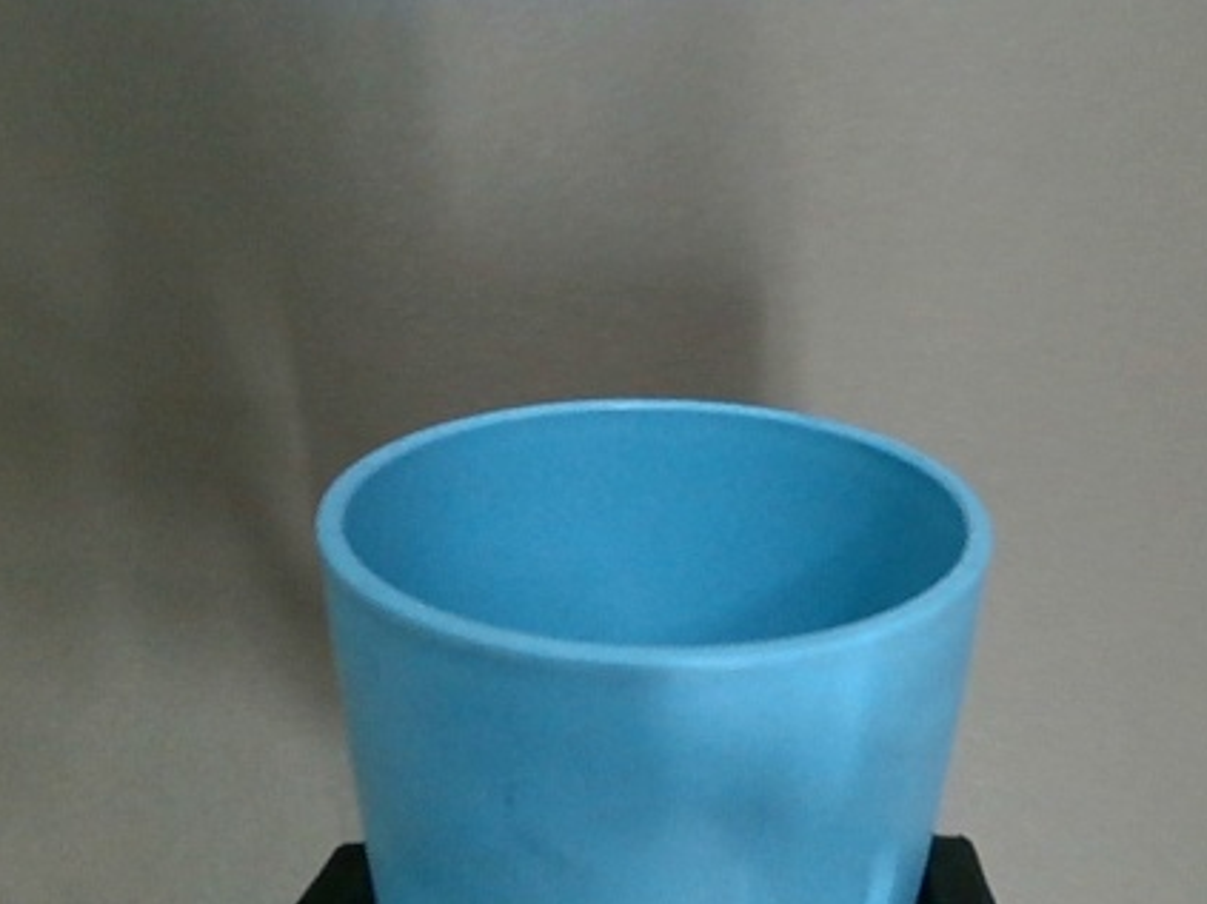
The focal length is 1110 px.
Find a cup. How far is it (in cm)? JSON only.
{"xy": [637, 834], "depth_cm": 11.0}
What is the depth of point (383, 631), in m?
0.109
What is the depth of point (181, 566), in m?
0.179
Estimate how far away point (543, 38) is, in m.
0.174
